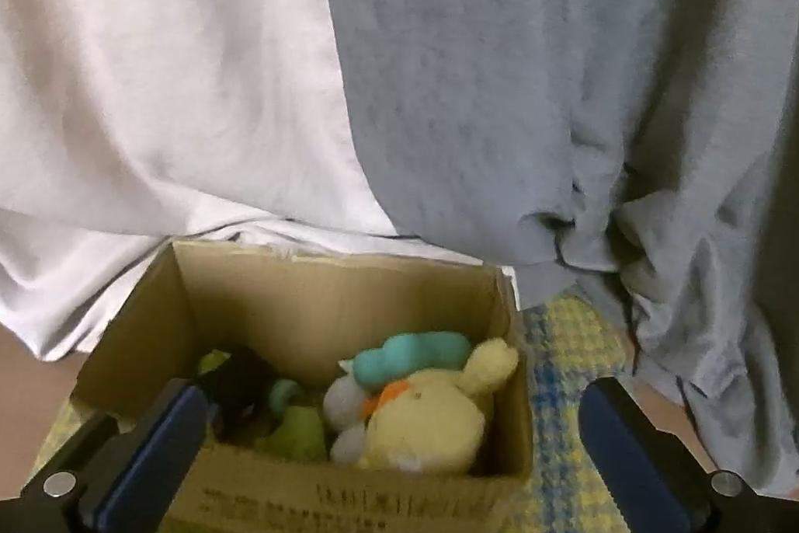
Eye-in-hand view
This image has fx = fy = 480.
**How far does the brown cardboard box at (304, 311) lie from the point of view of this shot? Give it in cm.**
~32.9 cm

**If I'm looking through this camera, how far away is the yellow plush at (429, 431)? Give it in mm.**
~199 mm

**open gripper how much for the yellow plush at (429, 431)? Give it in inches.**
~2.1 in

